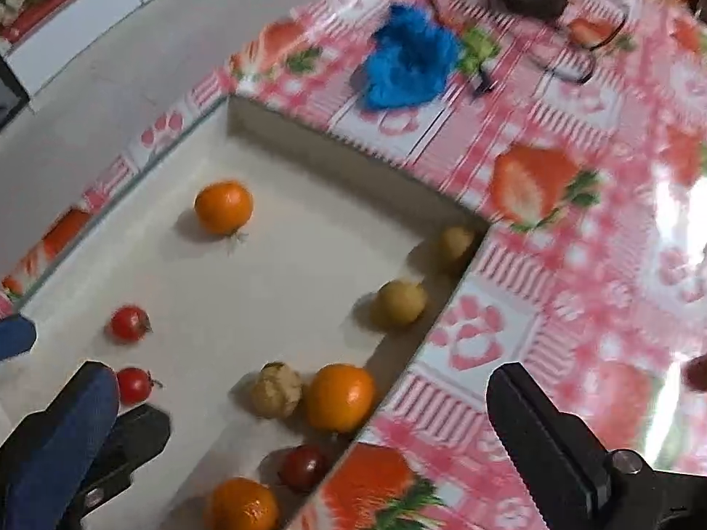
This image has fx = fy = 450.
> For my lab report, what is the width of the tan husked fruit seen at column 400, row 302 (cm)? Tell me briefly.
Approximately 2.6 centimetres.
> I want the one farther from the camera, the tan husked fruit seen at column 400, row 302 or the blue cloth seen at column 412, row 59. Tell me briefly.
It's the blue cloth.
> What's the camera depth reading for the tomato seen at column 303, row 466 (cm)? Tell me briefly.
It's roughly 19.4 centimetres from the lens.
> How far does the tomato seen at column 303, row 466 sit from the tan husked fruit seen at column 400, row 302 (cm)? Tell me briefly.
Approximately 9.7 centimetres.
